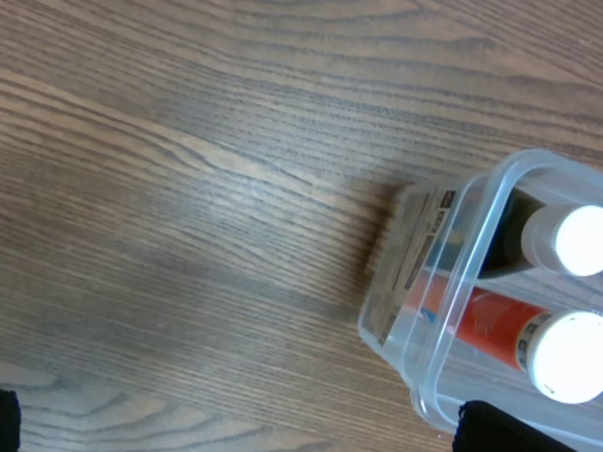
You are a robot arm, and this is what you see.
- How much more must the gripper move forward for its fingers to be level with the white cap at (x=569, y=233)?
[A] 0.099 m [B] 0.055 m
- A
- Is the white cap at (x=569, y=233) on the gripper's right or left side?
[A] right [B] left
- A
